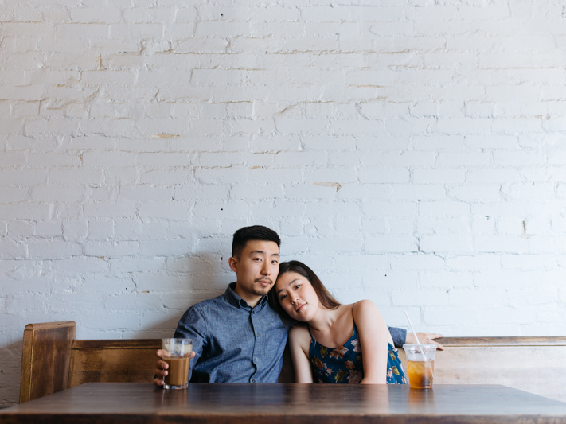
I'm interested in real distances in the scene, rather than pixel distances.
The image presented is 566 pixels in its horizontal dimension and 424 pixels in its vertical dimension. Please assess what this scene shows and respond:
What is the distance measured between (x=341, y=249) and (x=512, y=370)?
761mm

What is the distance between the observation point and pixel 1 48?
196 centimetres

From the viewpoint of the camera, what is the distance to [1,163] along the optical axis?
190 centimetres

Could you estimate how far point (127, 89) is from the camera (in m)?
1.95

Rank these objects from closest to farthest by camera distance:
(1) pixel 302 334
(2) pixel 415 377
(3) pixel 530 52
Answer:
1. (2) pixel 415 377
2. (1) pixel 302 334
3. (3) pixel 530 52

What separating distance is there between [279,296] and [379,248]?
485 mm

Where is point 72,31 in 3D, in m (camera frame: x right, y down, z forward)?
(-0.87, -0.75, 1.98)

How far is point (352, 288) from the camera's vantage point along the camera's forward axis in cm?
189

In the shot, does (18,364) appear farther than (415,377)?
Yes

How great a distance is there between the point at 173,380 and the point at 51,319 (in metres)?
0.86

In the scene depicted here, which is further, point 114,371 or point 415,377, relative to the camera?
point 114,371

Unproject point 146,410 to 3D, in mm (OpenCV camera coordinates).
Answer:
(-273, 395, 949)

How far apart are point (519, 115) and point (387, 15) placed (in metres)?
0.70

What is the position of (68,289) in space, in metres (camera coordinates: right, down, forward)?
(-0.83, 0.30, 1.85)

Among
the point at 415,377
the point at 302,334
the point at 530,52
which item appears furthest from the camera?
the point at 530,52

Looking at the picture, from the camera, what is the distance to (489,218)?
195 centimetres

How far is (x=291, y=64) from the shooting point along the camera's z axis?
199cm

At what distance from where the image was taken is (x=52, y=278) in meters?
1.85

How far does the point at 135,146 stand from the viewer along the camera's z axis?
1.92 m

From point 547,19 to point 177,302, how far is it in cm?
196

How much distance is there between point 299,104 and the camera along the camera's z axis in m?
1.97

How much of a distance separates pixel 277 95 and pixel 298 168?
0.32 metres
